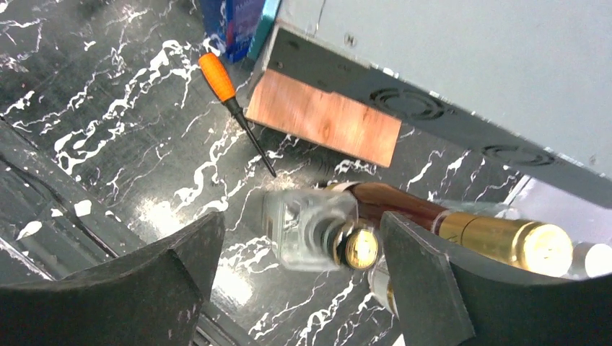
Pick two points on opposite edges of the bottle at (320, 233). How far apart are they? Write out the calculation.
True size ≈ 7.5 cm
Opposite edges: (319, 190), (322, 270)
Size in the image = √((322 − 319)² + (270 − 190)²) = 80 px
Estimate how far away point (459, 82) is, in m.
0.14
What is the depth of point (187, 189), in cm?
41.6
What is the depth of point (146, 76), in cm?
40.9
